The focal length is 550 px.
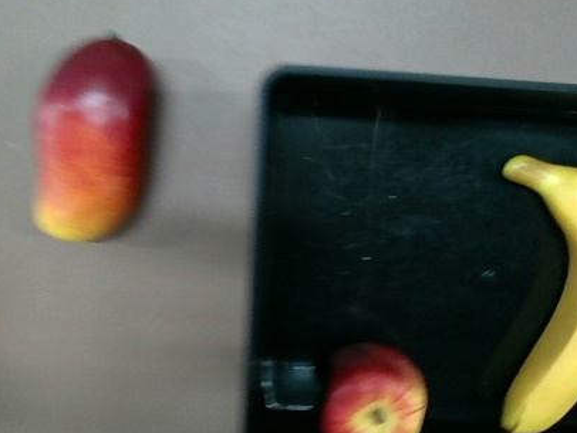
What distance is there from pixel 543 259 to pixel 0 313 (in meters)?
0.377

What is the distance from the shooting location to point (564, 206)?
0.346 m

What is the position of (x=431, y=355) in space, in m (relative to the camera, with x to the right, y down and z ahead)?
(0.102, 0.100, 0.388)

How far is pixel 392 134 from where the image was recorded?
0.358 meters

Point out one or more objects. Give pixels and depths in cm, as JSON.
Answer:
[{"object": "box", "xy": [256, 280], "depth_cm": 28.3}, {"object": "apple", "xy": [374, 402], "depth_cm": 32.8}, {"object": "mango", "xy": [93, 139], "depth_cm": 29.9}]

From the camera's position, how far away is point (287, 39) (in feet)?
1.138

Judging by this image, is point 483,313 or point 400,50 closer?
point 400,50

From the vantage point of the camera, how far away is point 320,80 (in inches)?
10.38

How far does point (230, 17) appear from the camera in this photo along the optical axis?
34.3 centimetres

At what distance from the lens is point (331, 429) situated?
0.333 m

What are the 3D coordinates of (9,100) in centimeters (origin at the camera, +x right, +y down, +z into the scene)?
(-17.5, -7.3, 34.6)

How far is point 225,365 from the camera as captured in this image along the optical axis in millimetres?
386

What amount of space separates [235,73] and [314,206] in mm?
97

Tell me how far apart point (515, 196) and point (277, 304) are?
17.3 cm

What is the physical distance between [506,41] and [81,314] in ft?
1.079

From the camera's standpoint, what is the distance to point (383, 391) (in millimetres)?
329
